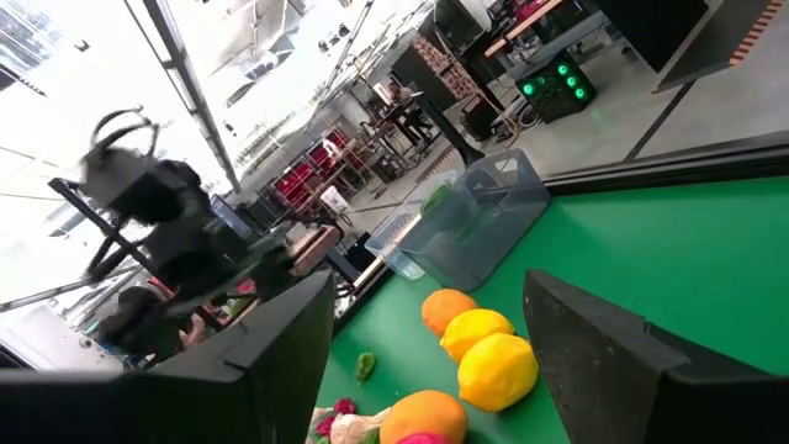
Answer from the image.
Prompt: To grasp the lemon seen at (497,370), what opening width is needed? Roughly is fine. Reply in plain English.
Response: Around 2in across.

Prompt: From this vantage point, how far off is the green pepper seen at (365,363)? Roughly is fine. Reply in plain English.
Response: I'd estimate 22in.

